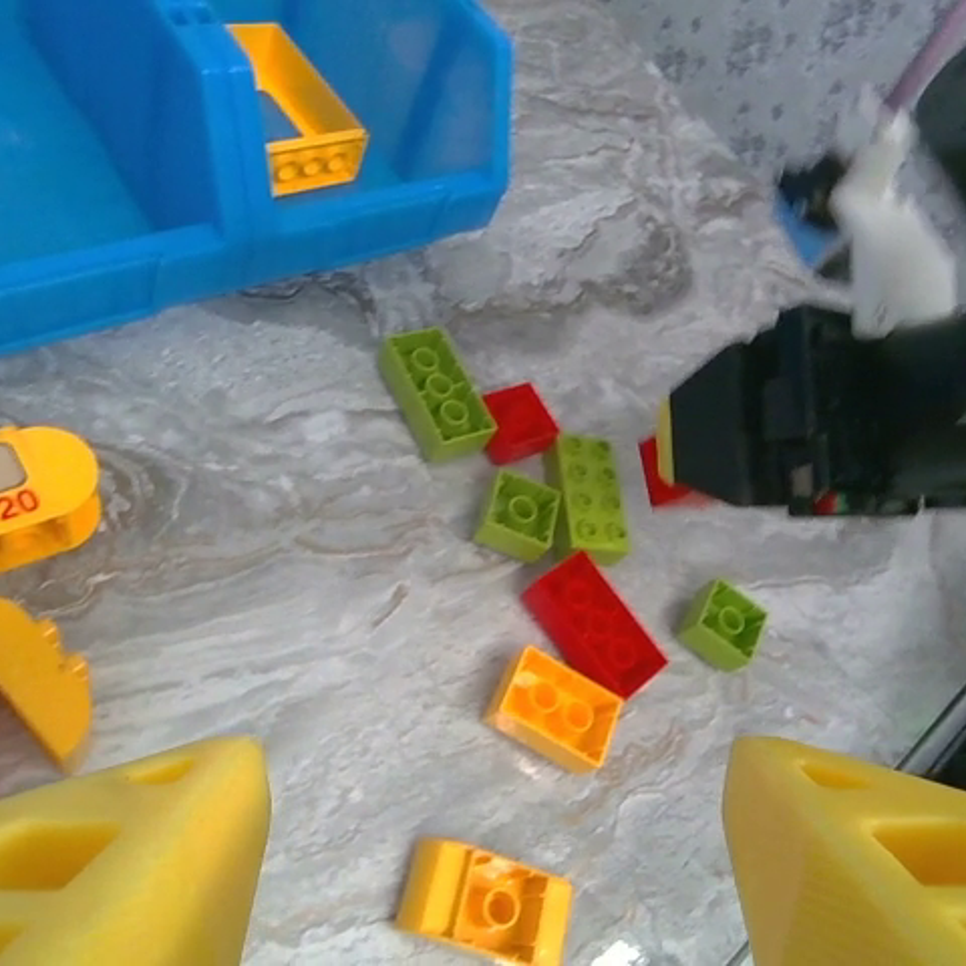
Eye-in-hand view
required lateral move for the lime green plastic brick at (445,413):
Left.
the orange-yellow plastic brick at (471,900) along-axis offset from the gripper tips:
118 mm.
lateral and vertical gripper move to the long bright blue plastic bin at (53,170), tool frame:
Left by 216 mm / up by 46 mm.
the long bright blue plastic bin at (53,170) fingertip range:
405 mm.
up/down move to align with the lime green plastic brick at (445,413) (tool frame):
Down by 63 mm.
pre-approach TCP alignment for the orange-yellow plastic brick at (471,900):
Left by 7 mm / down by 181 mm.
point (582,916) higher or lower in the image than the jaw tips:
Lower.
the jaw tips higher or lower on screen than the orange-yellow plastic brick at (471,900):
Higher.
